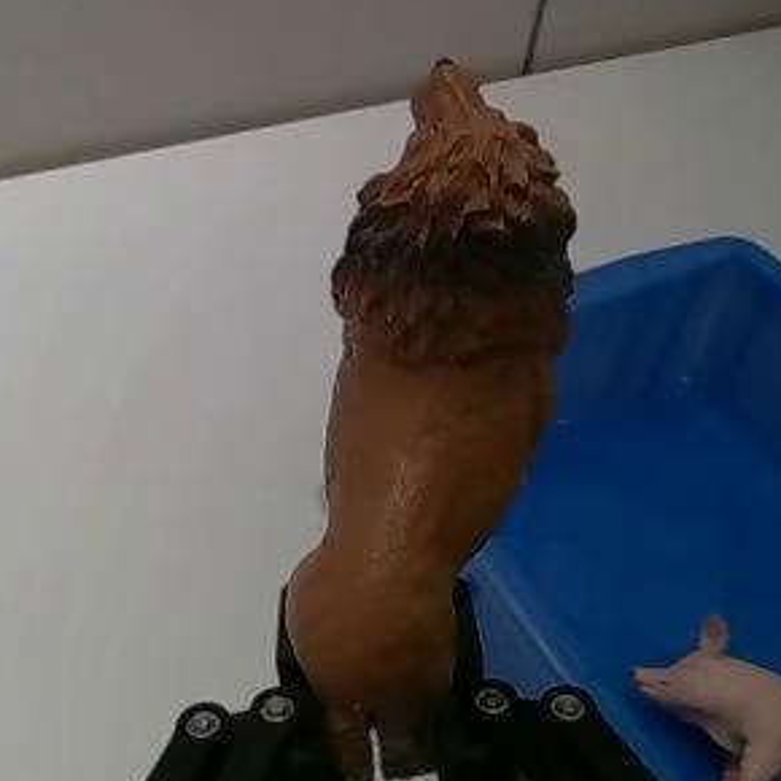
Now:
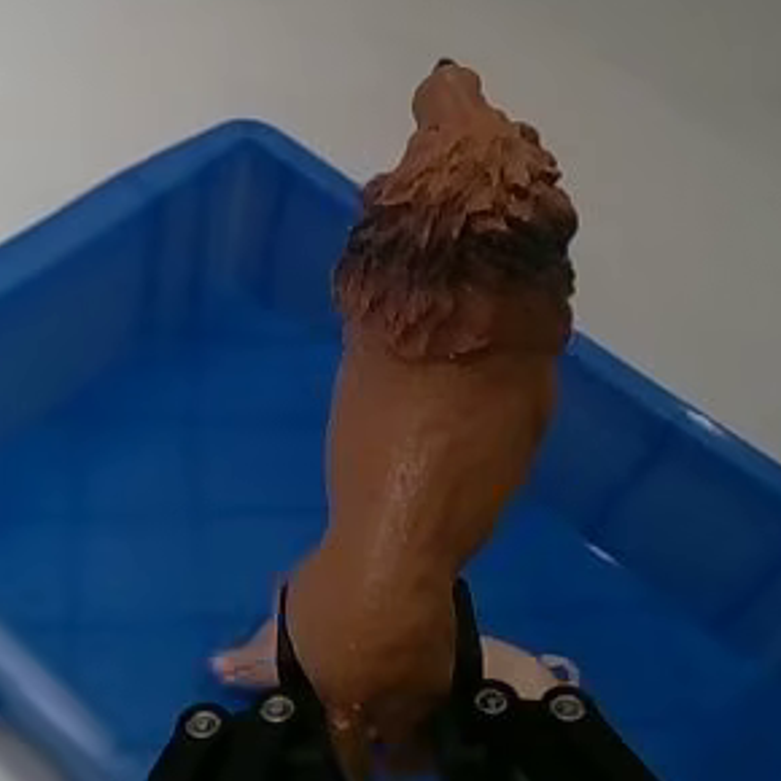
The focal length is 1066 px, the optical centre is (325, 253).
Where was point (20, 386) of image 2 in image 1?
hidden
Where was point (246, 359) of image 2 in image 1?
[693, 449]
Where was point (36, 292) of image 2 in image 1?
hidden
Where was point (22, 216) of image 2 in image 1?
hidden
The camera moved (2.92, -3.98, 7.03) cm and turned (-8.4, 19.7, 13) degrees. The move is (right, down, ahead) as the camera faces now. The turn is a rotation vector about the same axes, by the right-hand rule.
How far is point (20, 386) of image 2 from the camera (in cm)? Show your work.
In image 1: hidden, so can't triangulate
Depth by eye ≈ 30.9 cm
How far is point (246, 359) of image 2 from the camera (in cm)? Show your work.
In image 1: (693, 449)
Lens distortion: small
With the camera's turn undone = (693, 449) rotated by (8.4, -19.7, -13) degrees = (328, 242)
Disparity in y = 242 − 359 = -117 px
Pixels from centre = 242 − 253 = -11 px
Depth = (focal length × move down − pixels from centre × move ahead) / disparity = (1066 × (-3.98) − (-11) × 7.03) / (-117) = (-4242.68 − (-77.33)) / (-117) = -4165.35 / (-117) = 35.6 cm
